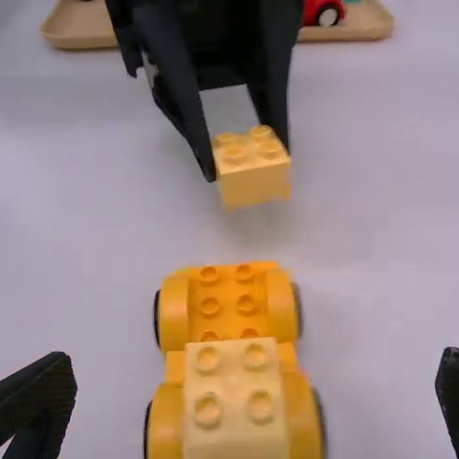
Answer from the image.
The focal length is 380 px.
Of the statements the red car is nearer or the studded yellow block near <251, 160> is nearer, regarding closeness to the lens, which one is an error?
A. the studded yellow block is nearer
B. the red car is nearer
B.
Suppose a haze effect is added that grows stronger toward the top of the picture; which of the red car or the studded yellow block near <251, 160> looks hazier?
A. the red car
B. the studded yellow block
A.
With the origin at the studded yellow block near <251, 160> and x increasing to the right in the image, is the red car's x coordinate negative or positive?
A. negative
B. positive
B.
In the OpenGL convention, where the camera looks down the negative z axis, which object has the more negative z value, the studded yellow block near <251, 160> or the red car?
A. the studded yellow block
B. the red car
B.
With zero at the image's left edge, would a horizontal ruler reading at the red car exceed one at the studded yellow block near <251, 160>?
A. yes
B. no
A.
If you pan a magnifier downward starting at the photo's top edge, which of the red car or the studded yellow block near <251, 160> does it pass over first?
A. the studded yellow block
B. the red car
B.
